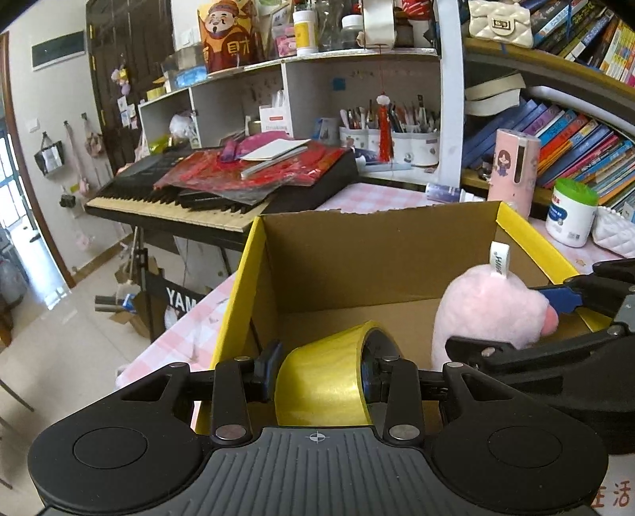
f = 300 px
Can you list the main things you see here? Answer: Cardboard box, yellow tape roll, pink plush, keyboard, books, shelves, pens, gripper.
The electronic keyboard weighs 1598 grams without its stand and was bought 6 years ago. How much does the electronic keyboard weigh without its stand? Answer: The keyboard weighs 1598 grams without its stand.
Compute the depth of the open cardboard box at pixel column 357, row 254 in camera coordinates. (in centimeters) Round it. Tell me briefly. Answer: Estimated at 28 centimeters.
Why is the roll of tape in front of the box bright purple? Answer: It's yellow, not purple.
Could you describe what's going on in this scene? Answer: A black gripper is in front of an open cardboard box with yellow edges, with a roll of yellow tape between its jaws and a pink plush toy nearby. The box sits on a table with a pink checked cloth, in a home with an electronic keyboard to the left. Shelves behind hold books, pens and assorted household items.
